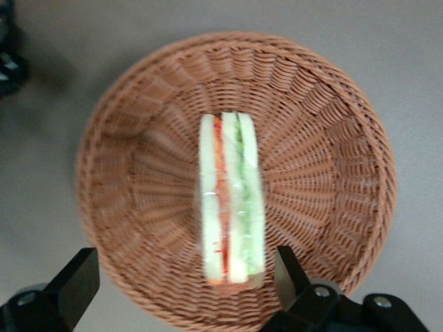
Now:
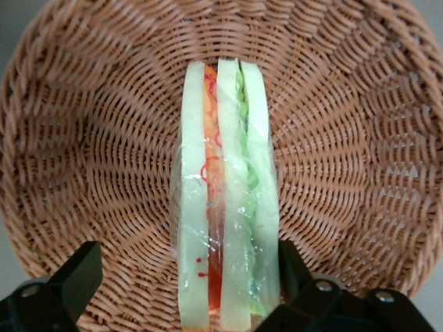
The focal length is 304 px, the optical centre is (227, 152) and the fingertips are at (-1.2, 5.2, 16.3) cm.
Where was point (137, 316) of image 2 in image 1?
[174, 294]
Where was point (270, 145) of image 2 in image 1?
[258, 170]
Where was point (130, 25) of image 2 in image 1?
[163, 92]
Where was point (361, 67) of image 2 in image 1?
[322, 111]
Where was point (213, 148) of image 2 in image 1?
[221, 174]
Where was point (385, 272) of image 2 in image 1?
[349, 255]
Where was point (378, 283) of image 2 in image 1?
[344, 263]
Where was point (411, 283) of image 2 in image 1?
[365, 260]
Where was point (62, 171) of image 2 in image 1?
[118, 192]
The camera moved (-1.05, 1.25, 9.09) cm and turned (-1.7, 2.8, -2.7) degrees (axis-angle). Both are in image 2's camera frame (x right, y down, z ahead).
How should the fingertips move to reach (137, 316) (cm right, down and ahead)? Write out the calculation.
In image 1: (174, 294)
Lens distortion: small
Without the rotation = (174, 294) rotated by (1.7, -2.8, 2.7) degrees = (153, 282)
Disparity in y = 282 - 316 = -34 px
Pixels from centre = 282 - 152 = 130 px
Depth = (focal length × move down - pixels from centre × move ahead) / disparity = (304 × 1.25 - 130 × 9.09) / (-34) = (380 - 1181.7) / (-34) = -801.7 / (-34) = 23.6 cm
Right of the camera = (x - centre x) × depth / focal length = (137 - 227) × 23.6 / 304 = -7.0 cm
Down from the camera = (y - centre y) × depth / focal length = (316 - 152) × 23.6 / 304 = 12.7 cm
From the fingertips = (right, down, depth) - fingertips = (-7.0, 12.7, 23.6) - (-1.2, 5.2, 16.3) = (-5.8, 7.5, 7.3) cm
Between the fingers? no
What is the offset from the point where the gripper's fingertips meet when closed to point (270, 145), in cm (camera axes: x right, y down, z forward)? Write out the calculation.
In image 1: (258, 170)
Lens distortion: small
Without the rotation = (258, 170) rotated by (1.7, -2.8, 2.7) degrees = (242, 162)
Disparity in x = 242 - 270 = -28 px
Pixels from centre = 242 - 227 = 15 px
Depth = (focal length × move right - pixels from centre × move ahead) / disparity = (304 × (-1.05) - 15 × 9.09) / (-28) = (-319.2 - 136.35) / (-28) = -455.55 / (-28) = 16.3 cm
Right of the camera = (x - centre x) × depth / focal length = (270 - 227) × 16.3 / 304 = 2.3 cm
Down from the camera = (y - centre y) × depth / focal length = (145 - 152) × 16.3 / 304 = -0.4 cm
From the fingertips = (right, down, depth) - fingertips = (2.3, -0.4, 16.3) - (-1.2, 5.2, 16.3) = (3.5, -5.6, 0.0) cm
Between the fingers? no
